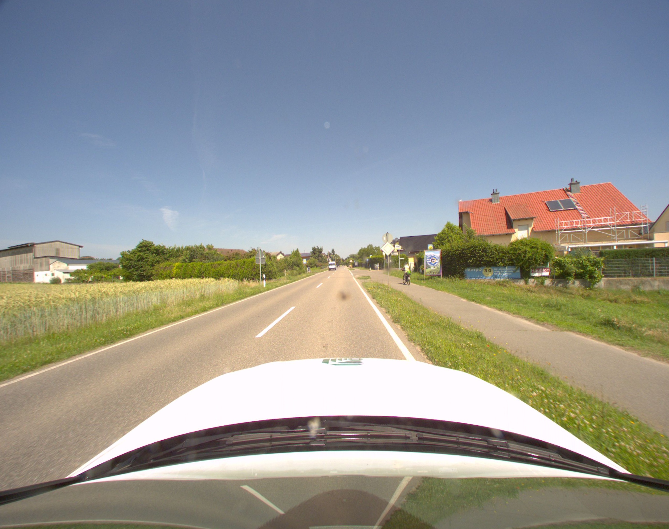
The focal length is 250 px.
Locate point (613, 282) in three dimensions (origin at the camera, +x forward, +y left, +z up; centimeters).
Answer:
(1708, -1870, -135)

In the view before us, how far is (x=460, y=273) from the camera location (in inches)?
833

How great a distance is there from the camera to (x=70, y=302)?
7.20m

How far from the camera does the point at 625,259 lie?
17.2 m

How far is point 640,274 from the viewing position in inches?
665

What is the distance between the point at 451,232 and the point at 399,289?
45.3ft

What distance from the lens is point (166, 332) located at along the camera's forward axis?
248 inches

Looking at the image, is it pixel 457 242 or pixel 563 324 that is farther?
pixel 457 242

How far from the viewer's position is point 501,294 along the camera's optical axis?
1274cm

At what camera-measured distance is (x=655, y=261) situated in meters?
16.6

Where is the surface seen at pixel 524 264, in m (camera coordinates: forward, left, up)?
(18.76, -13.89, -0.14)

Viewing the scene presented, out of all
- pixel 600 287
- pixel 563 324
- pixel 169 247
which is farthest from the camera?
pixel 169 247

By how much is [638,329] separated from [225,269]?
33.7m

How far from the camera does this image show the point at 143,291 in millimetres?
9890

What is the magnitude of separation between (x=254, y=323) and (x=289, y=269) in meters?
31.4

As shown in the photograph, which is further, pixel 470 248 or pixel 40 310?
pixel 470 248

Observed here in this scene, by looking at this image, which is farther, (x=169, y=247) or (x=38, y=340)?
(x=169, y=247)

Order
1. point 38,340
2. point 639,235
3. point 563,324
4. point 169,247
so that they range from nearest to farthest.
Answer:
1. point 38,340
2. point 563,324
3. point 639,235
4. point 169,247

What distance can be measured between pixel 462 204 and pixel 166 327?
3601 cm

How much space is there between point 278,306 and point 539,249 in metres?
19.2

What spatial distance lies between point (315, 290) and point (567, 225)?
2705 cm

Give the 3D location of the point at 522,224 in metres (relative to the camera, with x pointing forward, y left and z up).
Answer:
(27.05, -19.80, 4.14)

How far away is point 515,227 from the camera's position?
27308 millimetres
